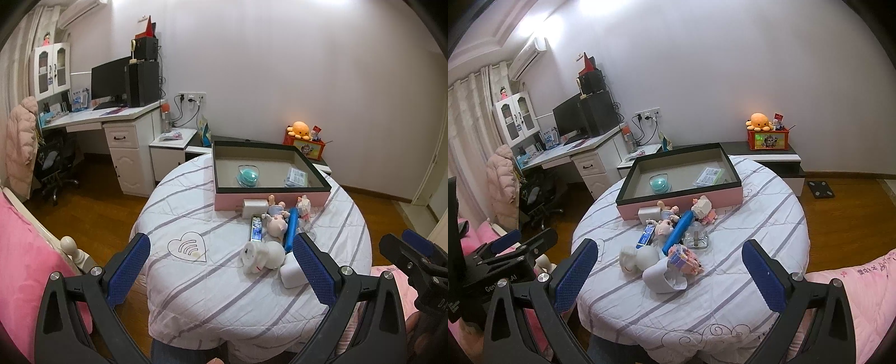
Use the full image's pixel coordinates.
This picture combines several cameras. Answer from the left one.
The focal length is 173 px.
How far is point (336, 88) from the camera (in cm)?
108.9
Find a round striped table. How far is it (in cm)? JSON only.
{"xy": [196, 280], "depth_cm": 23.1}
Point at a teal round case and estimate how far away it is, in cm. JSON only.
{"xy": [248, 175], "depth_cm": 41.2}
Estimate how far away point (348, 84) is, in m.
1.026
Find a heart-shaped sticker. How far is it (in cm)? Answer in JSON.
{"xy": [187, 246], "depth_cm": 27.8}
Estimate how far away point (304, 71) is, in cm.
107.3
